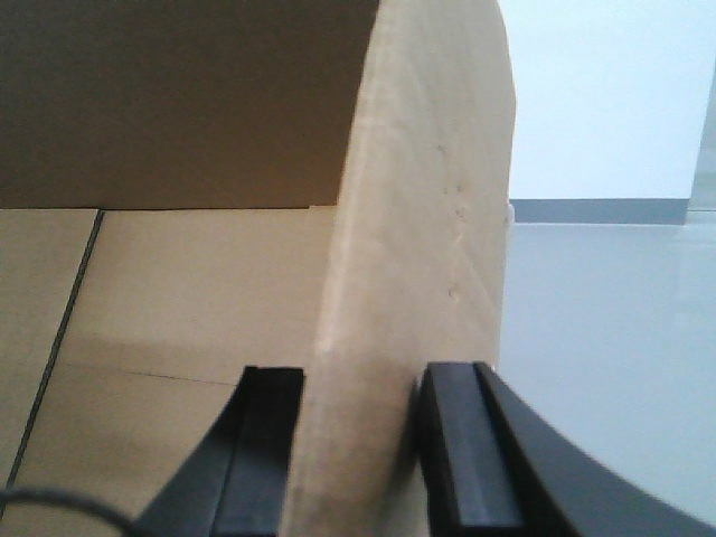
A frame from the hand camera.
I want to know how far the spot at pixel <510, 462> is from the camera. Give it in inches.

Approximately 3.1 inches

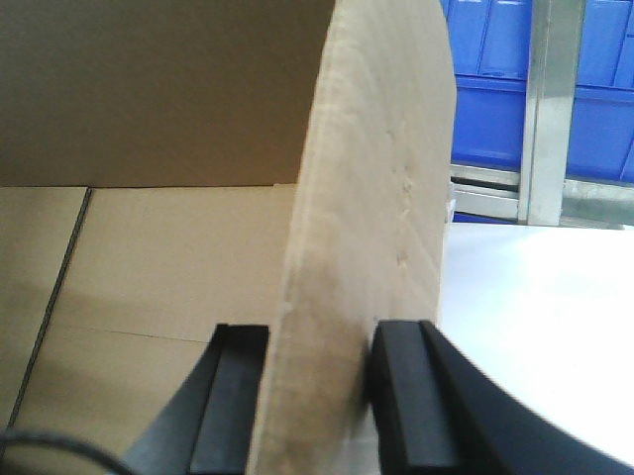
I want to know how far the plain white bench at <535, 327> is from the camera. Give it in inches.

Approximately 25.6 inches

